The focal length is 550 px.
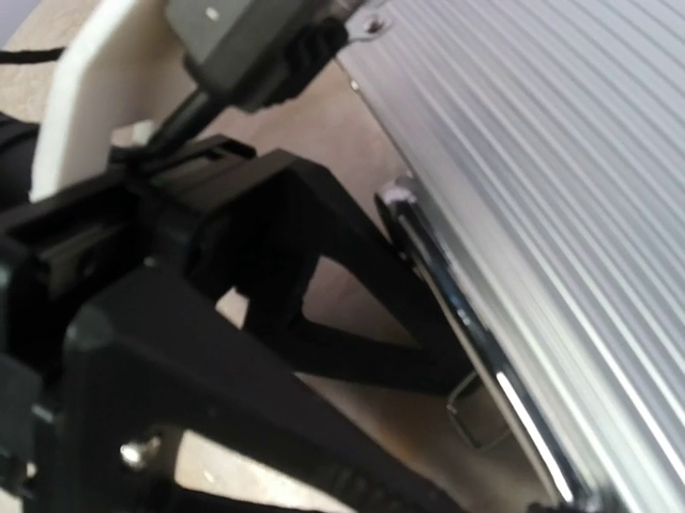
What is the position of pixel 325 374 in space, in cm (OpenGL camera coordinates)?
(-0.3, -3.6, -16.7)

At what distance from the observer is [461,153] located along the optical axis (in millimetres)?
119

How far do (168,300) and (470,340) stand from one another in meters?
0.06

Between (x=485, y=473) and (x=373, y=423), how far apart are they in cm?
3.9

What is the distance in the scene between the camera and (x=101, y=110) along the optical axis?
0.10 m

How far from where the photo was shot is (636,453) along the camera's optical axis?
0.269 feet

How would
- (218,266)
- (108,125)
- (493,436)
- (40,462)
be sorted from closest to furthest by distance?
(40,462) → (108,125) → (218,266) → (493,436)

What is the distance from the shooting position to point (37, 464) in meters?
0.09

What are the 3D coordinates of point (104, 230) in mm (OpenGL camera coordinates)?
(-45, 5, -100)

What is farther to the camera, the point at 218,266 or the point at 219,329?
the point at 218,266

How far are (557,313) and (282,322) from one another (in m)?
0.09

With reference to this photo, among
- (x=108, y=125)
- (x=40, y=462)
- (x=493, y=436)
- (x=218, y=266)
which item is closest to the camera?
(x=40, y=462)

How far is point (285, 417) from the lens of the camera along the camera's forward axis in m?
0.08

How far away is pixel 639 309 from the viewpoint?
8.9cm

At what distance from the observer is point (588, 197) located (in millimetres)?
101

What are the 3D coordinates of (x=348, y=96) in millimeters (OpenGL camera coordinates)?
(5, 68, -225)

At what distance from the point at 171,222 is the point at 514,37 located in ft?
0.29

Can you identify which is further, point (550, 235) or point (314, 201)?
point (314, 201)

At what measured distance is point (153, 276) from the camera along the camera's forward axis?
8.5 cm

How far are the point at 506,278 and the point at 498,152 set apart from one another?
0.03 m

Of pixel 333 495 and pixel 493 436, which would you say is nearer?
pixel 333 495

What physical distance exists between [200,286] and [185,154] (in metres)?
0.04

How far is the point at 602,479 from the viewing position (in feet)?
0.28
